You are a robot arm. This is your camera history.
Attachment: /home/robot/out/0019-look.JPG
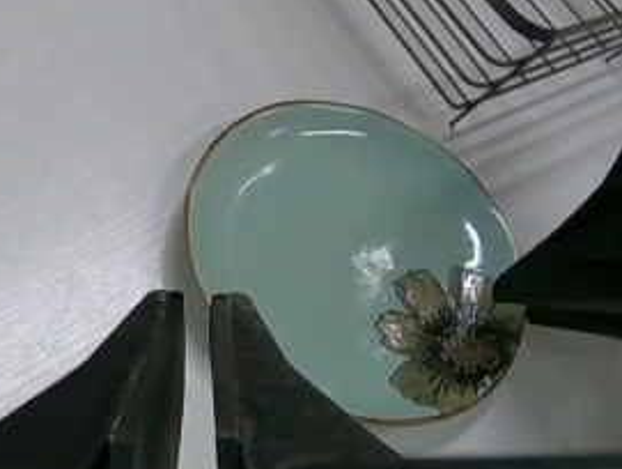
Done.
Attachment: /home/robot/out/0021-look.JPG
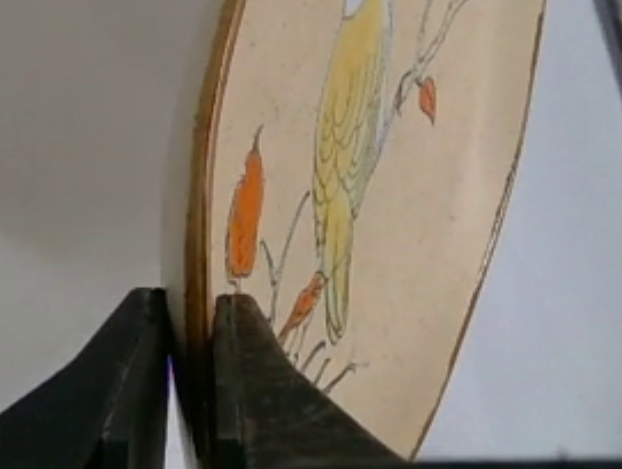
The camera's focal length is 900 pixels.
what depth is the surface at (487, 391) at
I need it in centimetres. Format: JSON {"value_cm": 49.7}
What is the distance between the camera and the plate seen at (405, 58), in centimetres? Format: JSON {"value_cm": 19.2}
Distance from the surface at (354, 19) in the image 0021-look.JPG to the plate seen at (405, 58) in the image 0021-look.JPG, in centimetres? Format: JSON {"value_cm": 2.6}
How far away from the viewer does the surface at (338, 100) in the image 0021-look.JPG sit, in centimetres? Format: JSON {"value_cm": 17.2}
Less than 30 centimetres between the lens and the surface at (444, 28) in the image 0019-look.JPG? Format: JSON {"value": false}
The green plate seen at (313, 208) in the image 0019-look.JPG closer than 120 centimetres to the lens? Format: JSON {"value": true}
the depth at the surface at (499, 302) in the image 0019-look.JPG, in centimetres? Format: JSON {"value_cm": 51.6}
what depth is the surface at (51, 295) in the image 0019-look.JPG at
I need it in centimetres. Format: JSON {"value_cm": 42.8}
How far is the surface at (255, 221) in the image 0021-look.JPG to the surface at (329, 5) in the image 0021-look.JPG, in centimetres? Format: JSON {"value_cm": 4.0}
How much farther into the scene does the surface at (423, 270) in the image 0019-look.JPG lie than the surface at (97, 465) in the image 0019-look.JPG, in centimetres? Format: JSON {"value_cm": 44.1}
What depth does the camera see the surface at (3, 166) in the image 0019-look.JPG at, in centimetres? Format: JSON {"value_cm": 45.2}
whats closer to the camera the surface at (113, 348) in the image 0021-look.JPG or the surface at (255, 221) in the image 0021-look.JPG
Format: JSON {"value": "surface at (113, 348) in the image 0021-look.JPG"}
